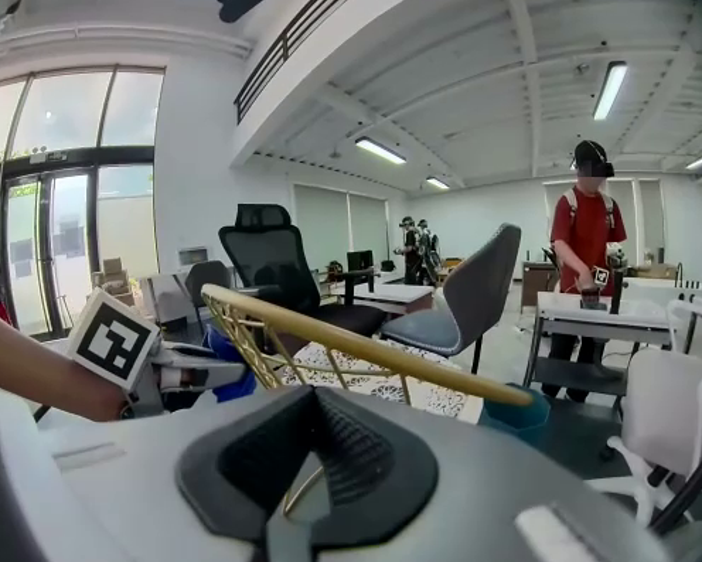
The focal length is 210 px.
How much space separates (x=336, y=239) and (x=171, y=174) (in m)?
3.37

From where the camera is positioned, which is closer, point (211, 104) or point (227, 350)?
point (227, 350)

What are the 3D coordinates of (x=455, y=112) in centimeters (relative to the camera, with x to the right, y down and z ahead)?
(147.2, -222.8, 237.9)

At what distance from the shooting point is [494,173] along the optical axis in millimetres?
4455

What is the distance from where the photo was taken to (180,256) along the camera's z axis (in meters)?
1.87

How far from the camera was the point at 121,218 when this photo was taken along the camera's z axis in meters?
2.03

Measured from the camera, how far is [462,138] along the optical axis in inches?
120.76

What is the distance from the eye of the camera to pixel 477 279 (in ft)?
1.97

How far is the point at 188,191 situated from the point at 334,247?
3051 mm

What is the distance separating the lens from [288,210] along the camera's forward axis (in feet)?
12.13

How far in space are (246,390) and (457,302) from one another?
1.958 feet

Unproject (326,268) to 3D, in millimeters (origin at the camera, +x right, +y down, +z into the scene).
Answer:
(-528, -277, 4583)

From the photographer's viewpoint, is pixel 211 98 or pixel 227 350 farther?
pixel 211 98

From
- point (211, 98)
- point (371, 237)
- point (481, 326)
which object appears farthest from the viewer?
point (371, 237)

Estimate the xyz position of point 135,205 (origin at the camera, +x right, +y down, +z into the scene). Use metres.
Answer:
(-3.211, -1.196, 2.161)

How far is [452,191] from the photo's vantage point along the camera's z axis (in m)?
5.02

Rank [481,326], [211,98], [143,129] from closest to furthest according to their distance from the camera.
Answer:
[481,326], [143,129], [211,98]

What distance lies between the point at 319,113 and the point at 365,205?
3103 mm

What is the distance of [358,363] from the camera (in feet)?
1.81

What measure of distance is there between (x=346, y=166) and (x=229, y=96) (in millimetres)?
2539

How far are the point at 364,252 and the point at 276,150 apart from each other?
2.57m

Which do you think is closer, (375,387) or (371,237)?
(375,387)

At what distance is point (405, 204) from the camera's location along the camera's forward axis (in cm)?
622.7
